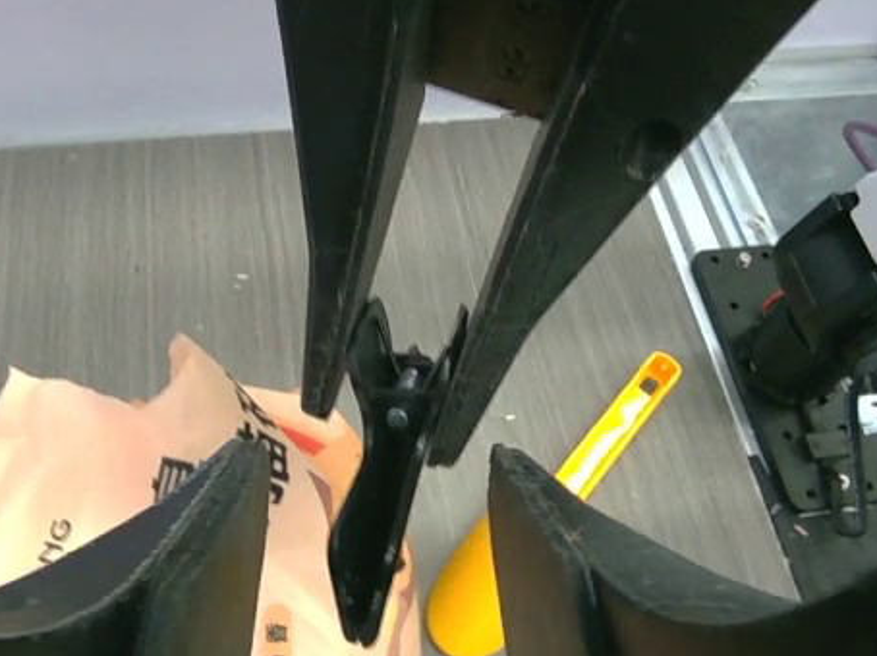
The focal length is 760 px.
Carrying the black clip at pixel (398,384) to the bag at pixel (68,460) means a horizontal move to the left in the frame.
toward the bag at pixel (68,460), the camera-relative depth direction for the black clip at pixel (398,384): farther
